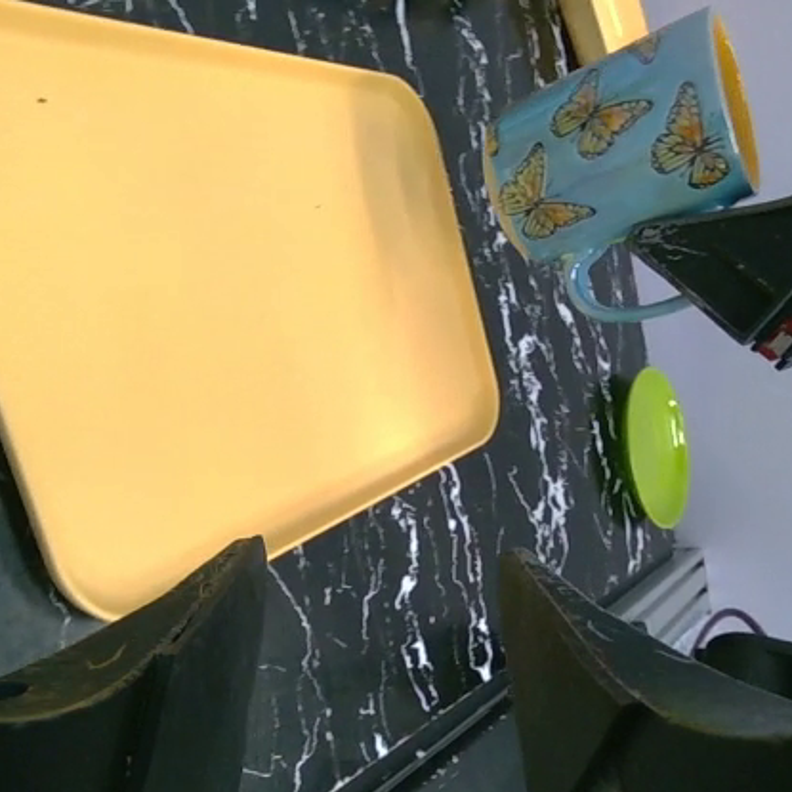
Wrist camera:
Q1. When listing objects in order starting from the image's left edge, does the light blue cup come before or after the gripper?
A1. after

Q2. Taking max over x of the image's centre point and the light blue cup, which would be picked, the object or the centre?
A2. the object

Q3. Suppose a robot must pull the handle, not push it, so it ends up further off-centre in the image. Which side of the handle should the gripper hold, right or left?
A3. right

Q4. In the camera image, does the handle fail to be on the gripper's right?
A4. no

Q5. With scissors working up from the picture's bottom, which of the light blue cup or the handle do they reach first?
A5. the handle

